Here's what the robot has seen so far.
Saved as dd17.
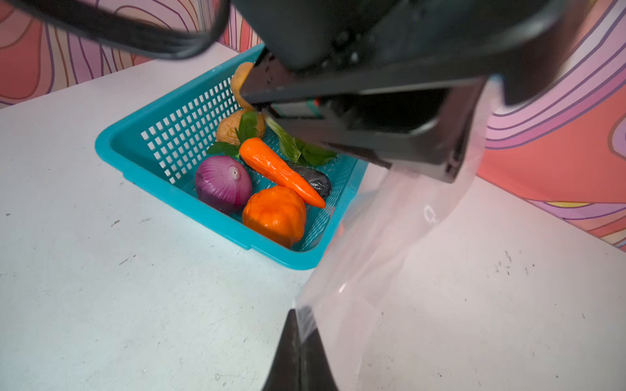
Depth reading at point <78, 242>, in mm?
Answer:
Around 264 millimetres
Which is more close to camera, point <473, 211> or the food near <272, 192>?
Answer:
The food near <272, 192>
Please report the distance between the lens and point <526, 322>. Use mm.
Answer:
Around 284 millimetres
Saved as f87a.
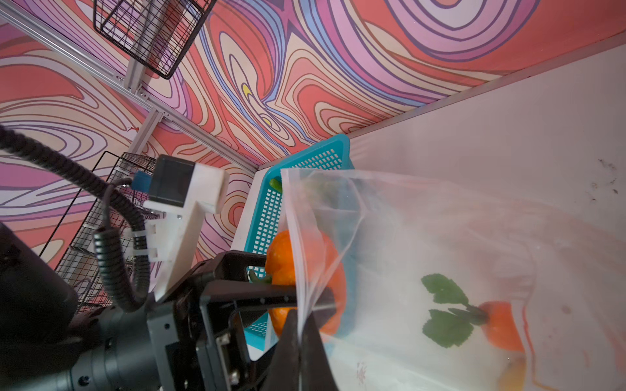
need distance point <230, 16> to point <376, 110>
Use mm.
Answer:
Around 355 millimetres
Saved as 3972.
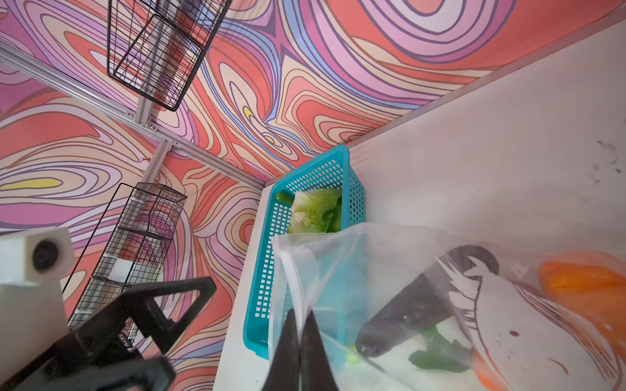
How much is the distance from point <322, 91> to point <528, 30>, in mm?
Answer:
Around 338 millimetres
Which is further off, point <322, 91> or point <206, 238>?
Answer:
Point <206, 238>
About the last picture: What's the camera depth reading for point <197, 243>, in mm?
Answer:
Around 759 millimetres
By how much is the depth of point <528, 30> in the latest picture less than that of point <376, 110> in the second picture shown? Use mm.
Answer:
186 millimetres
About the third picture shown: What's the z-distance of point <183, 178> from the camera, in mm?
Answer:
Around 774 millimetres
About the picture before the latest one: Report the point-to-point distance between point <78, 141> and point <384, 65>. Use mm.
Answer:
Around 779 millimetres
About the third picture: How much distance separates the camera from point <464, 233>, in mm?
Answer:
Around 310 millimetres
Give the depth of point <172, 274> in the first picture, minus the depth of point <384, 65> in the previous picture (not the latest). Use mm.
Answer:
-164 millimetres
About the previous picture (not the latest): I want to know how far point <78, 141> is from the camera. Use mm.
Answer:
Around 586 millimetres
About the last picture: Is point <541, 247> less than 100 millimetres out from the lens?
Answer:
No
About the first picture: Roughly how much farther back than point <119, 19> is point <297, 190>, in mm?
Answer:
Around 221 millimetres
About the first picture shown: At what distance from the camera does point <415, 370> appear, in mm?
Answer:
Around 236 millimetres
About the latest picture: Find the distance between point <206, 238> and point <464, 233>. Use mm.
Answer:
Around 742 millimetres
